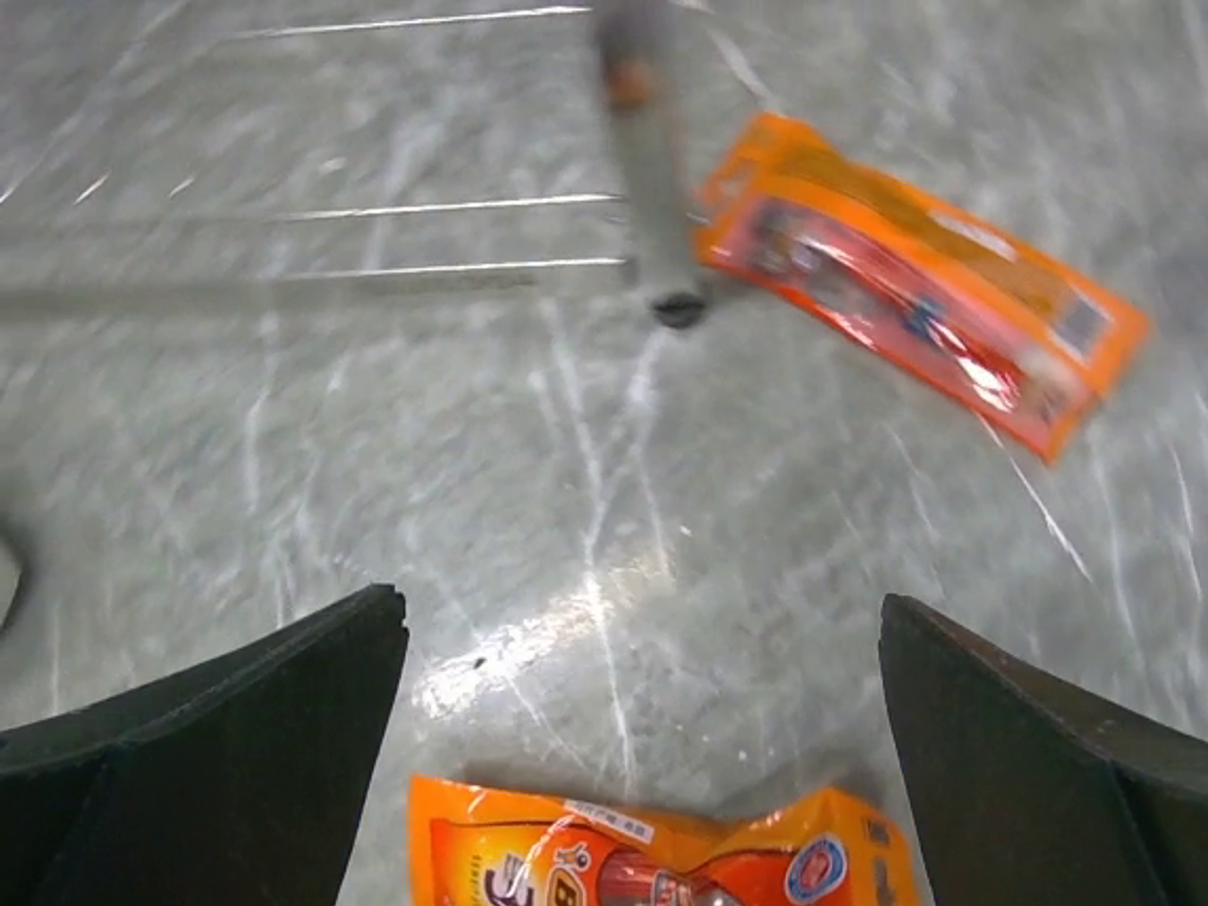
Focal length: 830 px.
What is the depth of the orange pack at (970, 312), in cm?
33.9
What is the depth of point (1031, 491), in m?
0.323
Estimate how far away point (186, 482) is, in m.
0.352
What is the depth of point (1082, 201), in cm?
34.0
